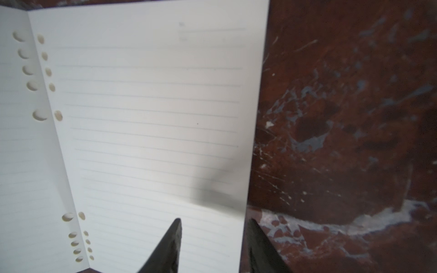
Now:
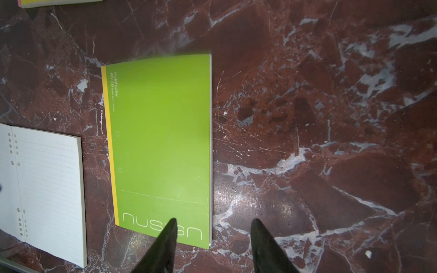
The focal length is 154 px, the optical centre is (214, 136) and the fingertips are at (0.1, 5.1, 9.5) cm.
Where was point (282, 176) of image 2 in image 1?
[357, 239]
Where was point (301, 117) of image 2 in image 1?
[427, 148]
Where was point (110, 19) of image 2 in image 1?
out of view
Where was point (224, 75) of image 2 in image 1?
[279, 46]
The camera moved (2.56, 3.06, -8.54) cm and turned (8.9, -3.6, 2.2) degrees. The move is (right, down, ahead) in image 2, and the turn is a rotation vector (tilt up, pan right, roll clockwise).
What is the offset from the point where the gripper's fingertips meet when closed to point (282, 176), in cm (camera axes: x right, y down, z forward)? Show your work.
Match in image 1: (357, 239)
Lens distortion: small
With the camera's turn undone = (357, 239) rotated by (-8.9, 3.6, -2.2) degrees = (403, 280)
Parallax in x = 403 - 282 = 121 px
Pixels from centre = 403 - 214 = 189 px
Depth = (focal length * move right - pixels from centre * move ahead) / parallax = (154 * 2.56 - 189 * (-8.54)) / 121 = (394.24 - (-1614.06)) / 121 = 2008.3 / 121 = 16.6 cm
Right of the camera: about 7.3 cm
Down from the camera: about 4.0 cm
From the fingertips = (right, down, depth) - fingertips = (7.3, 4.0, 16.6) - (0.1, 5.1, 9.5) = (7.2, -1.1, 7.1) cm
Between the fingers? no
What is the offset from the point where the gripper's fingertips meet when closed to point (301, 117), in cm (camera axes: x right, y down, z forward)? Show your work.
Match in image 1: (427, 148)
Lens distortion: small
With the camera's turn undone = (427, 148) rotated by (-8.9, 3.6, -2.2) degrees = (464, 165)
Parallax in x = 464 - 301 = 163 px
Pixels from centre = 464 - 214 = 250 px
Depth = (focal length * move right - pixels from centre * move ahead) / parallax = (154 * 2.56 - 250 * (-8.54)) / 163 = (394.24 - (-2135)) / 163 = 2529.24 / 163 = 15.5 cm
Right of the camera = (x - centre x) * depth / focal length = (301 - 214) * 15.5 / 154 = 8.8 cm
Down from the camera = (y - centre y) * depth / focal length = (117 - 136) * 15.5 / 154 = -1.9 cm
From the fingertips = (right, down, depth) - fingertips = (8.8, -1.9, 15.5) - (0.1, 5.1, 9.5) = (8.7, -7.0, 6.0) cm
Between the fingers? no
